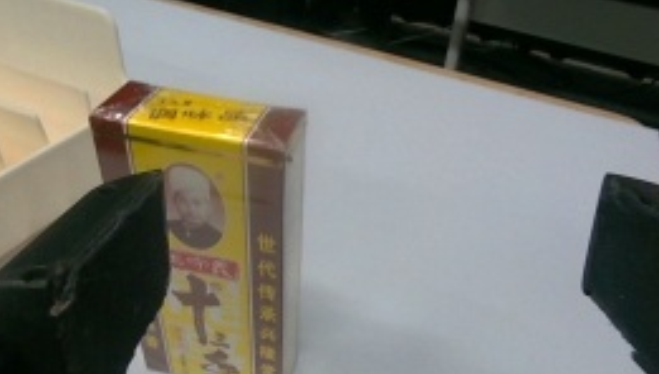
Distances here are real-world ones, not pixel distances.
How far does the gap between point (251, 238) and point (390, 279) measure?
0.403 ft

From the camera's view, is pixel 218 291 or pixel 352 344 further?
pixel 352 344

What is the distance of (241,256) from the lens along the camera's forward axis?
0.577 feet

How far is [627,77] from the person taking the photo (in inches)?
80.91

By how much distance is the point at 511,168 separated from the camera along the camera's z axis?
14.29 inches

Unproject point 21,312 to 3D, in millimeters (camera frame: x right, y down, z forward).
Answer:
(-37, 15, 64)

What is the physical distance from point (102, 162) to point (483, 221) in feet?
0.728

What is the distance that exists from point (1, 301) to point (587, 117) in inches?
17.42

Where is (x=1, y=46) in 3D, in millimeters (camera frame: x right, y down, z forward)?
(-206, -88, 337)

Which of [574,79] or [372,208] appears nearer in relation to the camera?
[372,208]

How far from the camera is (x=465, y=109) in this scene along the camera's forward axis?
420 millimetres

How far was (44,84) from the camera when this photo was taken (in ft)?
0.969

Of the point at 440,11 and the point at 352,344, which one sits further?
the point at 440,11

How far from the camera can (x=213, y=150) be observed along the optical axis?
0.153 meters

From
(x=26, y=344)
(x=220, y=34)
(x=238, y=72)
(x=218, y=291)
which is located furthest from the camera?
(x=220, y=34)

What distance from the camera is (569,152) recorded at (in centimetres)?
38.4

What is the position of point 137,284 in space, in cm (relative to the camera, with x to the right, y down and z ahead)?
(-3.0, 1.5, 8.6)

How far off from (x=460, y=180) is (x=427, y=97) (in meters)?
0.109

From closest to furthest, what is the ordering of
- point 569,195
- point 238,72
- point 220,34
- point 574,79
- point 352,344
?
point 352,344 < point 569,195 < point 238,72 < point 220,34 < point 574,79

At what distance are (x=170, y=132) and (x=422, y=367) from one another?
15.1 centimetres

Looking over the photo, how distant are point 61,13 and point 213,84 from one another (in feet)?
0.459

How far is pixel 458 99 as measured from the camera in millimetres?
435

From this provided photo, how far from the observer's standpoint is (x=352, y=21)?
2268 millimetres
